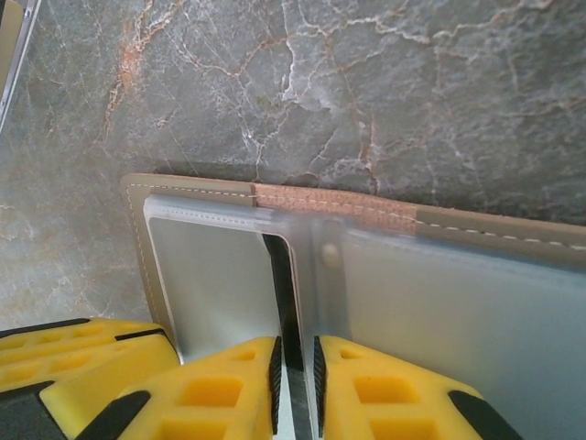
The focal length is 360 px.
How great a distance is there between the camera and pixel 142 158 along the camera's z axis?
0.124 meters

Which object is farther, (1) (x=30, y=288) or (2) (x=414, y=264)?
(1) (x=30, y=288)

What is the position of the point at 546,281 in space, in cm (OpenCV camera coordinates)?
(4.3, 1.1, 6.1)

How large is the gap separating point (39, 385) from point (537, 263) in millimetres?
118

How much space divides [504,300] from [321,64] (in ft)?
0.195

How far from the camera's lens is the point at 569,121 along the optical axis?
5.6 centimetres

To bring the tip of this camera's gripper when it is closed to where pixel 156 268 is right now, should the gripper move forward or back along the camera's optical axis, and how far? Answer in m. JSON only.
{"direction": "forward", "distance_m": 0.029}

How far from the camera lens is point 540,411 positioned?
0.068 m

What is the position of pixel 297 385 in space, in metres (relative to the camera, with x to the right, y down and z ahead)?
(0.000, 0.047, 0.100)

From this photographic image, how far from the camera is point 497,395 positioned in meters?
0.071

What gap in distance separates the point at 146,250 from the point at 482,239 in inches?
4.10

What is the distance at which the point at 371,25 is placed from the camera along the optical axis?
0.069m

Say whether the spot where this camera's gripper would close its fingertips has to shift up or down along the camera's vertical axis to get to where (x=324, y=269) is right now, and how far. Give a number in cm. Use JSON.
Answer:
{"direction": "up", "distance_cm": 2.3}

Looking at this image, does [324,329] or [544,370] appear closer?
[544,370]

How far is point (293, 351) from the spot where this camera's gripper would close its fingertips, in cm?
0.3

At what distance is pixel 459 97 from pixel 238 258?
0.064m

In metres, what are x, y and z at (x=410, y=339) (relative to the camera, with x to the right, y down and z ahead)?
(0.025, 0.027, 0.078)

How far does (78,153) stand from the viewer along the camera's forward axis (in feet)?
0.492

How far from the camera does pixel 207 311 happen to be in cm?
11.2

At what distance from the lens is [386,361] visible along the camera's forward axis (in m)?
0.074

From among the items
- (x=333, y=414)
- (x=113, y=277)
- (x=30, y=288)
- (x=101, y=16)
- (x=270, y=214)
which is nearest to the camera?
(x=333, y=414)

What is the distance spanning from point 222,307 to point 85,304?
0.449ft

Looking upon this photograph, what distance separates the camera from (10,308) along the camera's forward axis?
303mm

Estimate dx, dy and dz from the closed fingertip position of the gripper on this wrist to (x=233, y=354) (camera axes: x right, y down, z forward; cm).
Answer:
(-1.4, -0.5, -1.5)

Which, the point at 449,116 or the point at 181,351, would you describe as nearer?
the point at 449,116

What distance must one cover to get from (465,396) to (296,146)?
0.062 metres

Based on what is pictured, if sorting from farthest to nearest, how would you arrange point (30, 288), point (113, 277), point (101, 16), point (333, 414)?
point (30, 288) → point (113, 277) → point (101, 16) → point (333, 414)
